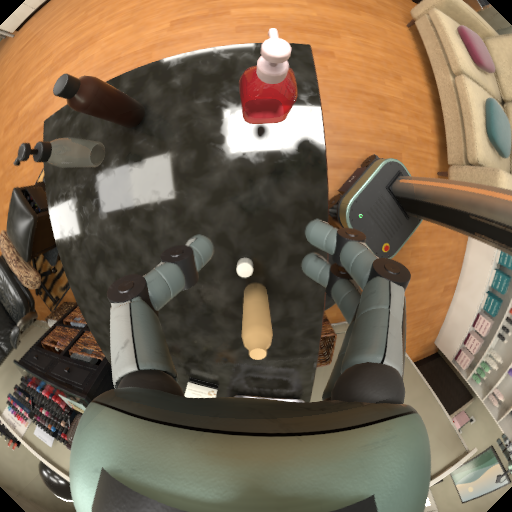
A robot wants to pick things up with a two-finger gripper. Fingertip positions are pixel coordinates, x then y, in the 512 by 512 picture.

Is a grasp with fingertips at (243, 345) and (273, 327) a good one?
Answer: Yes

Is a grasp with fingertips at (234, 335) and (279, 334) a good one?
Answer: Yes

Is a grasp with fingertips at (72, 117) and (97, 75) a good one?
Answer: No

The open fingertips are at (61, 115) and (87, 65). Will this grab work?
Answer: Yes

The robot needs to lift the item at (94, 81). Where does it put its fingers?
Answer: [[69, 111], [90, 71]]

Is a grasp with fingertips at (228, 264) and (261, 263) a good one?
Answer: Yes

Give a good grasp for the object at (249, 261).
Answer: [[228, 267], [262, 263]]

